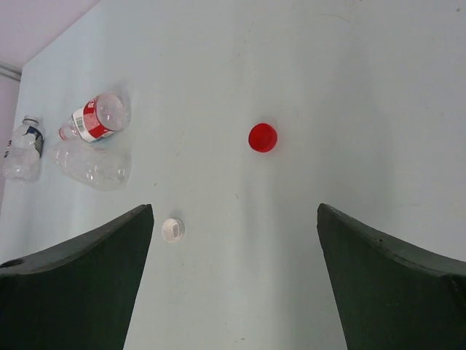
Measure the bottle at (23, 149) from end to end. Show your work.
True size ≈ 14.5 cm
Edges: (20, 178), (27, 115)
Size in pixels = √((27 − 20)² + (178 − 115)²) = 63 px
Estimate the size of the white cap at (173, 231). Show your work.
True size ≈ 3.1 cm
Edges: (173, 219), (173, 242)
Size in pixels = 242 − 219 = 23 px
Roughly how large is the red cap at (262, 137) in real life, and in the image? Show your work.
True size ≈ 3.2 cm
Edges: (262, 123), (262, 152)
Size in pixels = 152 − 123 = 29 px
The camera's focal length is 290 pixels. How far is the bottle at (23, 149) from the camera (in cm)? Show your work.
Distance from the camera = focal length × true size ÷ size in pixels = 290 × 14.5 ÷ 63 = 66.7 cm
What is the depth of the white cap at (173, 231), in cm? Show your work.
Distance from the camera = focal length × true size ÷ size in pixels = 290 × 3.1 ÷ 23 = 39.1 cm
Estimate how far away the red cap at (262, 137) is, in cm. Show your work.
Distance from the camera = focal length × true size ÷ size in pixels = 290 × 3.2 ÷ 29 = 32.0 cm
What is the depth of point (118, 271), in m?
0.106
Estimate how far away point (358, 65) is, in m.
0.284
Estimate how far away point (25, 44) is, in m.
0.740
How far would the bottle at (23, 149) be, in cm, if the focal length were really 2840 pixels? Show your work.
Distance from the camera = focal length × true size ÷ size in pixels = 2840 × 14.5 ÷ 63 = 653.7 cm
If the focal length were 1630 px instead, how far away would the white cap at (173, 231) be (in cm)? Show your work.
Distance from the camera = focal length × true size ÷ size in pixels = 1630 × 3.1 ÷ 23 = 219.7 cm
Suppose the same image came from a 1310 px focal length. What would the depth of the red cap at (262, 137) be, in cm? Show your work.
Distance from the camera = focal length × true size ÷ size in pixels = 1310 × 3.2 ÷ 29 = 144.6 cm
